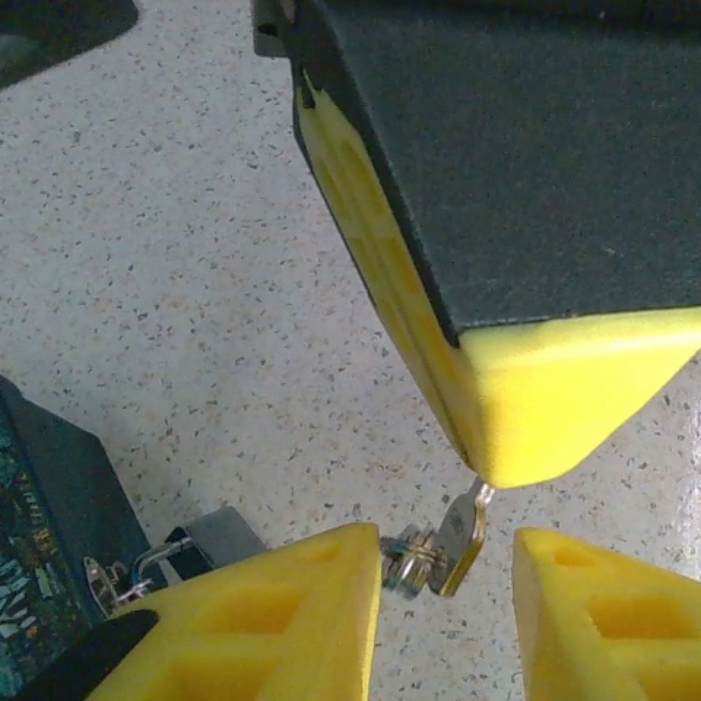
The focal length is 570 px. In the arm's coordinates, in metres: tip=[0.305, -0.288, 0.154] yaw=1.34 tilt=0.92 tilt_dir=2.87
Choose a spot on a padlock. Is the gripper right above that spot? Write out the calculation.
Padlock: at (216, 527)
Going straight down, the gripper lands at: (442, 565)
Offset right in the image: about -0.079 m
Offset up in the image: about 0.021 m
Image right, in the arm's axes = (cos(yaw), sin(yaw)) = (cos(1.34), sin(1.34)) = (0.229, 0.973)
Image up, in the arm's axes = (-sin(yaw), cos(yaw)) = (-0.973, 0.229)
Move = offset right * image right + offset up * image up = -0.079 * (0.229, 0.973) + 0.021 * (-0.973, 0.229) = (-0.039, -0.072) m
Target = tip + move = (0.305, -0.288) + (-0.039, -0.072) = (0.266, -0.360) m
Length of the move = sqrt((-0.039)^2 + (-0.072)^2) = 0.082 m
Lined up (within 0.02 m)? 0.082 >= 0.02, so no
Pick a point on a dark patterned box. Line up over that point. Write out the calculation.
Dark patterned box: at (31, 497)
Going straight down, the gripper lands at: (442, 565)
Offset right in the image: about -0.113 m
Offset up in the image: about 0.020 m
Image right, in the arm's axes = (cos(yaw), sin(yaw)) = (cos(1.34), sin(1.34)) = (0.229, 0.973)
Image up, in the arm's axes = (-sin(yaw), cos(yaw)) = (-0.973, 0.229)
Move = offset right * image right + offset up * image up = -0.113 * (0.229, 0.973) + 0.020 * (-0.973, 0.229) = (-0.045, -0.105) m
Target = tip + move = (0.305, -0.288) + (-0.045, -0.105) = (0.260, -0.393) m
Length of the move = sqrt((-0.045)^2 + (-0.105)^2) = 0.114 m
Lined up already (within 0.02 m)? 0.114 >= 0.02, so no
